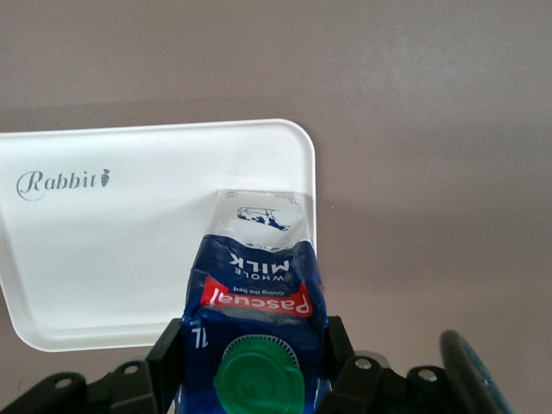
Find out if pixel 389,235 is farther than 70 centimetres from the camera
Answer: no
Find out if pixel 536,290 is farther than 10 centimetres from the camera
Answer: yes
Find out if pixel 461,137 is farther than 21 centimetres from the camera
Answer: yes
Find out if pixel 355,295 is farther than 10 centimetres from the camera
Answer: yes
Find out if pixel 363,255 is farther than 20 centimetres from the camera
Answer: yes
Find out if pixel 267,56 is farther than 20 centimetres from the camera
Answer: yes
